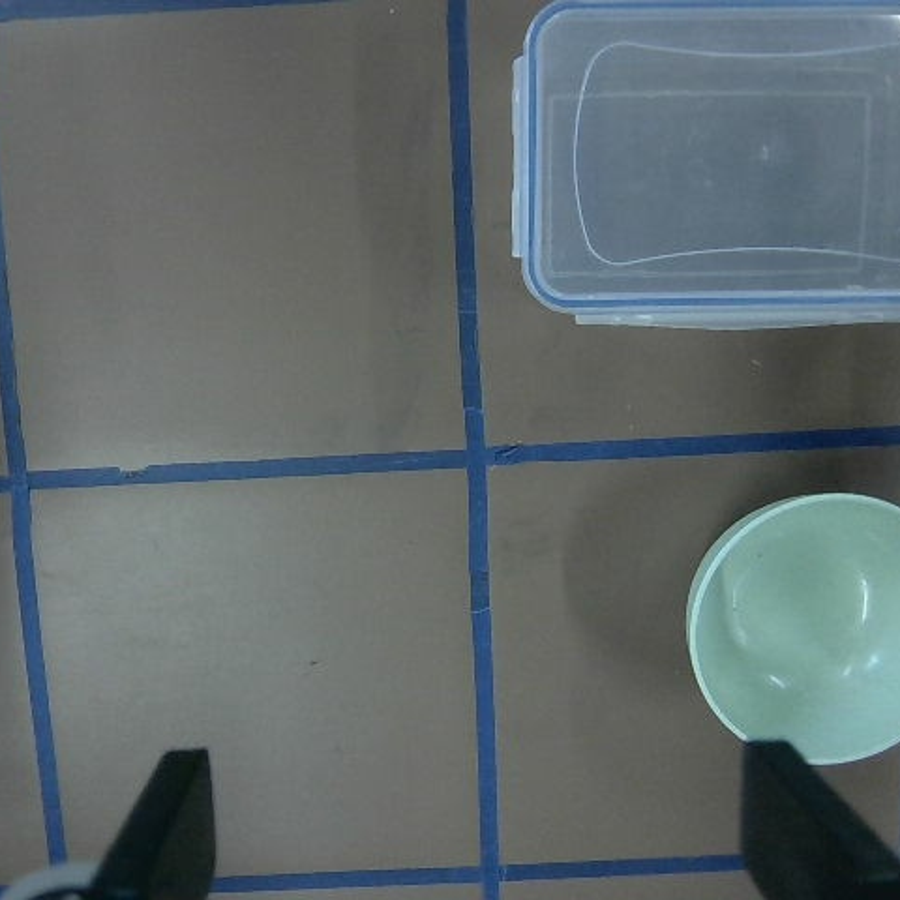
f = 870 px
Question: left shift needed to align gripper with the green bowl near (825, 610)?
Answer: no

Question: From the tips of the fingers, how far forward along the approach axis is the green bowl near (825, 610)?
Answer: 303 millimetres

